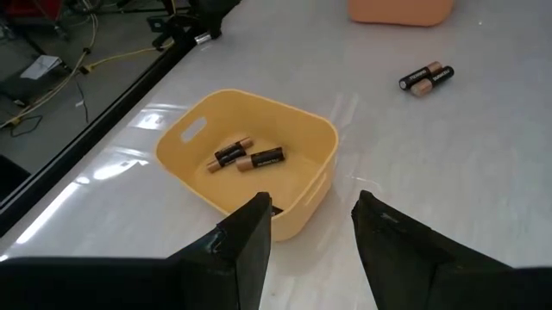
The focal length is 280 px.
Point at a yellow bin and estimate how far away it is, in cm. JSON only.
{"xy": [235, 114], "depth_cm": 30.1}
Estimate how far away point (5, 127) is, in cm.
233.0
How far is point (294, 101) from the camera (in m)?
0.345
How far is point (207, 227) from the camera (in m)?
0.259
